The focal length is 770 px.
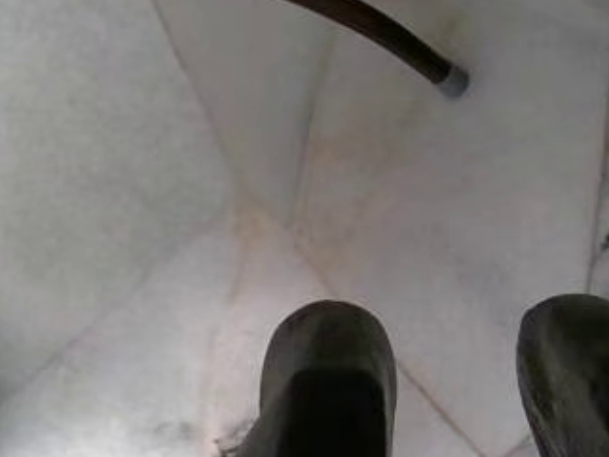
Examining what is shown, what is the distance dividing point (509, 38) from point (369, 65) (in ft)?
0.410

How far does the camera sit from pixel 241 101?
67.0 cm

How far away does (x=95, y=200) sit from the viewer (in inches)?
26.14

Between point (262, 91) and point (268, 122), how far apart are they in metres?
0.026

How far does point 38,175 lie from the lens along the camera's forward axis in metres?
0.667

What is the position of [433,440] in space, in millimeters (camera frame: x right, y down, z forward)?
(110, 181, 636)

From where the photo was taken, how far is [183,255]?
25.87 inches

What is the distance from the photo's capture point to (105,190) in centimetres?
66.5

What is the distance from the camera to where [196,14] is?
0.677 meters

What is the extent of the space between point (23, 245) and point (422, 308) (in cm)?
34.2

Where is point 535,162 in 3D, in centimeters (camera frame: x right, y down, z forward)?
(20.0, -5.7, 66.3)

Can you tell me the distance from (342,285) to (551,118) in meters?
0.232

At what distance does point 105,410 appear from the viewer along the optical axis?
64.4 centimetres

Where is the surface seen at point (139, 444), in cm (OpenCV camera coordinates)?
(-13.9, 18.2, 64.0)

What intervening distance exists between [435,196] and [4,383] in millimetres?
398

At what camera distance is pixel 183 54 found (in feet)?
2.213

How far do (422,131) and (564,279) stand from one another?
17.7cm

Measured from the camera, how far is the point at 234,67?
2.207 ft
